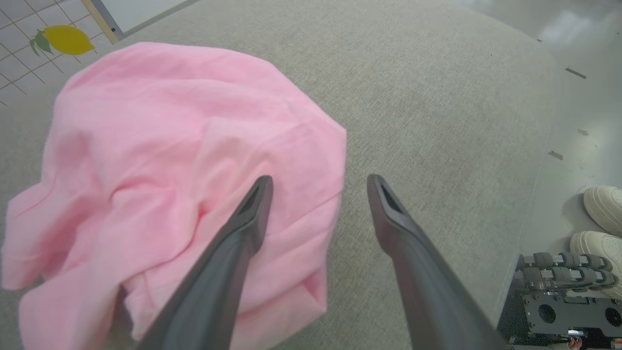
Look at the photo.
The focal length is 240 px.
(1) What distance is there between the garment located at 170,135 and the point at 435,30?
[1] 335 mm [2] 194 mm
Solution: 1
(2) Camera-to-garment located at 170,135 range?
[1] 127 mm [2] 248 mm
Solution: 1
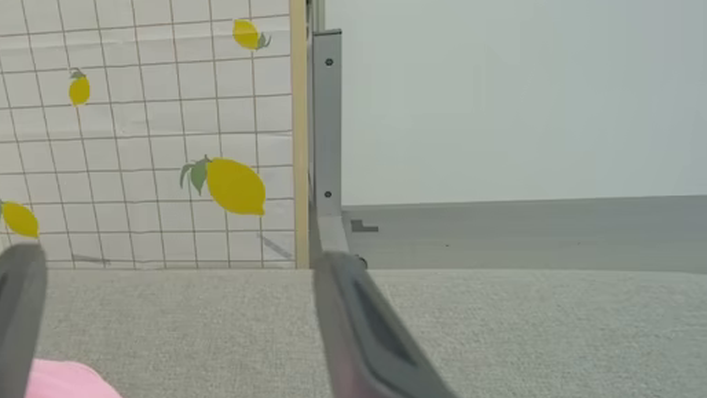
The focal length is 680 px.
(3) What distance is there between the point at 182,73 and the point at 377,142?
[1] 726 mm [2] 1558 mm [3] 339 mm [4] 3342 mm
Solution: 3
(4) Camera-to-point at 618,193 range?
[1] 1141 mm [2] 1828 mm
Solution: 1
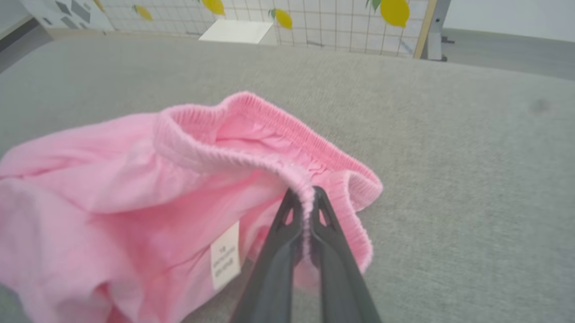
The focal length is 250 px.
(5) What distance is there between the point at 128,99 and the point at 417,210?
[1] 330 mm [2] 714 mm
Solution: 1
(6) Camera-to-point at 416,271 range?
[1] 156 mm [2] 249 mm
Solution: 1
